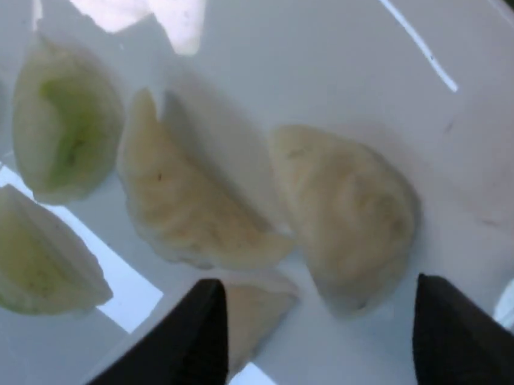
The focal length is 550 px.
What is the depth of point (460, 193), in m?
0.143
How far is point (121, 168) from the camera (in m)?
0.159
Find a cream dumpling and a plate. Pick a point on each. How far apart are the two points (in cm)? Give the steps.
Cream dumpling: pixel (349, 209), depth ≈ 14.1 cm
Plate: pixel (445, 40), depth ≈ 12.9 cm
Gap across the image ≈ 4.6 cm
Depth gap = 14.1 - 12.9 = 1.2 cm
Straight-line distance = sqrt(gap across the image^2 + depth gap^2) = sqrt(4.6^2 + 1.2^2) = 4.8 cm
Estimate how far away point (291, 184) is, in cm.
14.7
